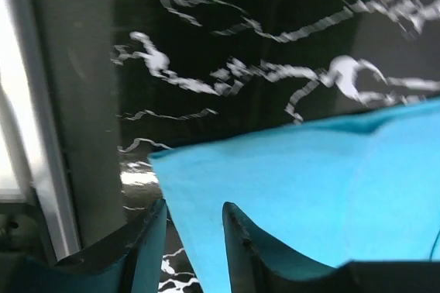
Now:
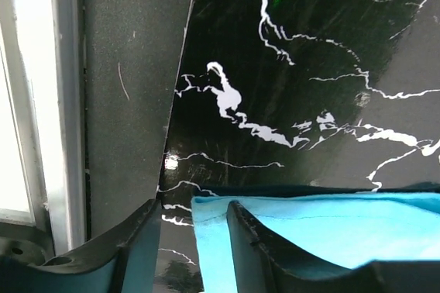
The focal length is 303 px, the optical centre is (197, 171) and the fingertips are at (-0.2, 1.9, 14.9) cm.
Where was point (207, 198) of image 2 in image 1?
[162, 153]
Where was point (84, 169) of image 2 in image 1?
[60, 149]
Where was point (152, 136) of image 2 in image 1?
[107, 104]
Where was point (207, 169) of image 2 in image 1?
[155, 125]
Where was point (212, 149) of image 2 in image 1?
[155, 106]
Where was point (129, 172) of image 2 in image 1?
[97, 144]
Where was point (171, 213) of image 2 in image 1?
[136, 171]
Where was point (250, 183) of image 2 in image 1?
[194, 132]
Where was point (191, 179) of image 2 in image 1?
[145, 136]
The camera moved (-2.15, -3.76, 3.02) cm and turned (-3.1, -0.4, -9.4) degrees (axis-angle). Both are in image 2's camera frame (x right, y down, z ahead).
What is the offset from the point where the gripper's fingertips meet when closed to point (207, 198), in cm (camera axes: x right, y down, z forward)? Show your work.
Match in image 1: (162, 153)
Lens distortion: small
Without the rotation = (162, 153) rotated by (3.1, 0.4, 9.4) degrees = (169, 131)
Disparity in y = 131 − 198 = -67 px
Pixels from centre = 131 − 171 = -40 px
Depth = (focal length × move down − pixels from centre × move ahead) ÷ disparity = (303 × (-3.76) − (-40) × 3.02) ÷ (-67) = (-1139.28 − (-120.8)) ÷ (-67) = -1018.48 ÷ (-67) = 15.2 cm
Right of the camera = (x − centre x) × depth ÷ focal length = (207 − 197) × 15.2 ÷ 303 = 0.5 cm
Down from the camera = (y − centre y) × depth ÷ focal length = (198 − 171) × 15.2 ÷ 303 = 1.4 cm
From the fingertips = (right, down, depth) − fingertips = (0.5, 1.4, 15.2) − (-0.2, 1.9, 14.9) = (0.7, -0.5, 0.3) cm
Between the fingers? maybe
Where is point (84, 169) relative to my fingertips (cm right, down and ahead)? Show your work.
Match in image 1: (60, 149)
Lens distortion: small
Without the rotation = (60, 149) rotated by (3.1, 0.4, 9.4) degrees = (68, 111)
Disparity in y = 111 − 169 = -58 px
Pixels from centre = 111 − 171 = -60 px
Depth = (focal length × move down − pixels from centre × move ahead) ÷ disparity = (303 × (-3.76) − (-60) × 3.02) ÷ (-58) = (-1139.28 − (-181.2)) ÷ (-58) = -958.08 ÷ (-58) = 16.5 cm
Right of the camera = (x − centre x) × depth ÷ focal length = (84 − 197) × 16.5 ÷ 303 = -6.2 cm
Down from the camera = (y − centre y) × depth ÷ focal length = (169 − 171) × 16.5 ÷ 303 = -0.1 cm
From the fingertips = (right, down, depth) − fingertips = (-6.2, -0.1, 16.5) − (-0.2, 1.9, 14.9) = (-6.0, -2.0, 1.6) cm
Between the fingers? no
